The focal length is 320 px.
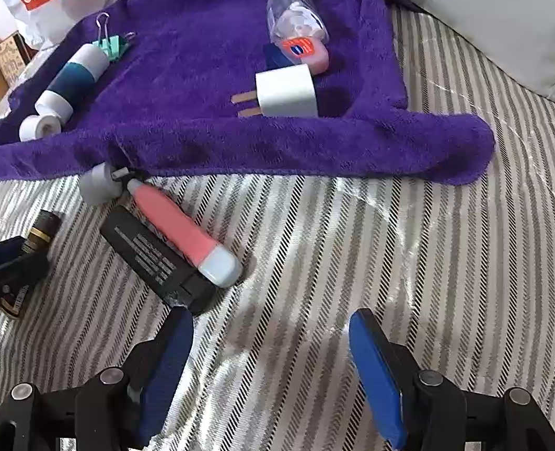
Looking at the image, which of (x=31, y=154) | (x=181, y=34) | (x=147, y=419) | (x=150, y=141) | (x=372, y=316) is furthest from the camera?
(x=181, y=34)

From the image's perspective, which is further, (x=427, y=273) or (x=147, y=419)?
(x=427, y=273)

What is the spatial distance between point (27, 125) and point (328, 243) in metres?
0.251

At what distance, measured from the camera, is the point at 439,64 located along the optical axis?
18.0 centimetres

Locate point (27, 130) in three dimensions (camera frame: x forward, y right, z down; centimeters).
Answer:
(19.5, -20.3, -7.9)

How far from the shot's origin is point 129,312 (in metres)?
0.145

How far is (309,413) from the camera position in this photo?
112 mm

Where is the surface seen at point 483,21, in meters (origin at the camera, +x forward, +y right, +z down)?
(0.151, 0.139, -0.138)

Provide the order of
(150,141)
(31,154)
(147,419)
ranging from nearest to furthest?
(147,419), (150,141), (31,154)

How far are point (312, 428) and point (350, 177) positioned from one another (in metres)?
0.114

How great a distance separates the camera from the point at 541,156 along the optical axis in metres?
0.138

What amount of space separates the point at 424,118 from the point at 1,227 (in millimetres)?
307

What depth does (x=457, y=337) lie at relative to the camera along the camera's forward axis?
0.370 feet

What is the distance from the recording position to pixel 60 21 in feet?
0.980

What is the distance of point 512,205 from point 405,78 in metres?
0.103

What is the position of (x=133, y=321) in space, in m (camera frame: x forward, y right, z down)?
(0.142, -0.071, 0.047)

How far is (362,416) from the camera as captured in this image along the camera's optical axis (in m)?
0.107

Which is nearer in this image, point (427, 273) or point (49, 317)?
point (427, 273)

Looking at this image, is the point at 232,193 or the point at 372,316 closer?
the point at 372,316

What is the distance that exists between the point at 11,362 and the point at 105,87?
0.754ft

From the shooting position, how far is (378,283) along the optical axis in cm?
13.0

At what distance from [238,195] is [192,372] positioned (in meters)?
0.088

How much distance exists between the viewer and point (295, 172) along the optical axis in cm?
15.5
